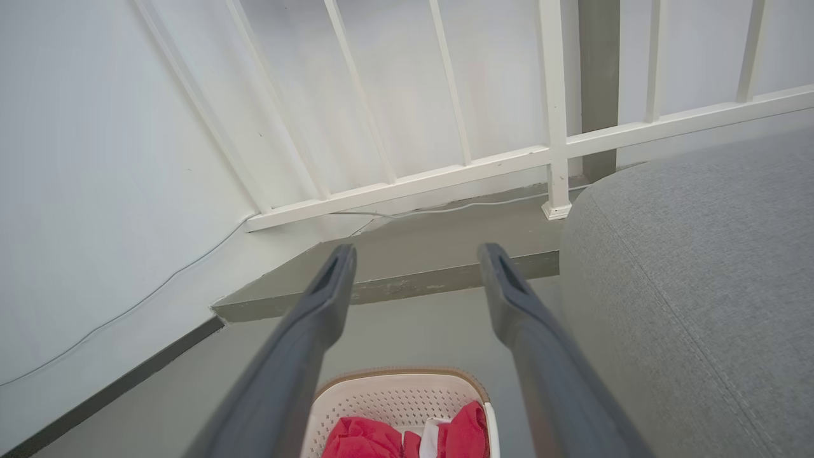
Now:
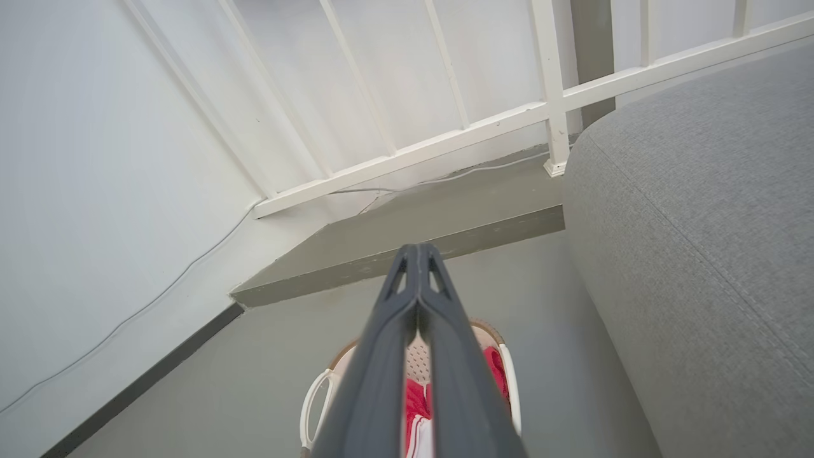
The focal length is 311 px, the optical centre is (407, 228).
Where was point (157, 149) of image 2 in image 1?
[154, 154]
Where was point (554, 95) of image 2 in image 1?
[557, 142]
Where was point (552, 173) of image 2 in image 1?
[549, 216]
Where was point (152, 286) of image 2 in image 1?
[132, 293]
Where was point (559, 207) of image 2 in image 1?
[555, 253]
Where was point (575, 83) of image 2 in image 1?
[579, 131]
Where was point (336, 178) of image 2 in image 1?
[333, 200]
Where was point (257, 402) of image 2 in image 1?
hidden
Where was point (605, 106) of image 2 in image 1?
[605, 155]
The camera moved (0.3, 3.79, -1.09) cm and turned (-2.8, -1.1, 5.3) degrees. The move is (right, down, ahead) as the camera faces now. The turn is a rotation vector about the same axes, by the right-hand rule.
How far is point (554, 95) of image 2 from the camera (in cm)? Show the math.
Same point in image 1: (557, 142)
Lens distortion: small
Without the rotation = (557, 142) rotated by (2.8, 1.1, -5.3) degrees = (557, 110)
Shift in y = 110 - 95 = 15 px
Pixels from centre = 110 - 228 = -118 px
Depth = (focal length * move down - pixels from centre * move ahead) / shift = (311 * 3.79 - (-118) * (-1.09)) / 15 = (1178.69 - 128.62) / 15 = 1050.07 / 15 = 70.0 cm
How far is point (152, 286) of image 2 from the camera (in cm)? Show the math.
Same point in image 1: (132, 293)
Lens distortion: too large to triangulate
Depth ≈ 82.1 cm
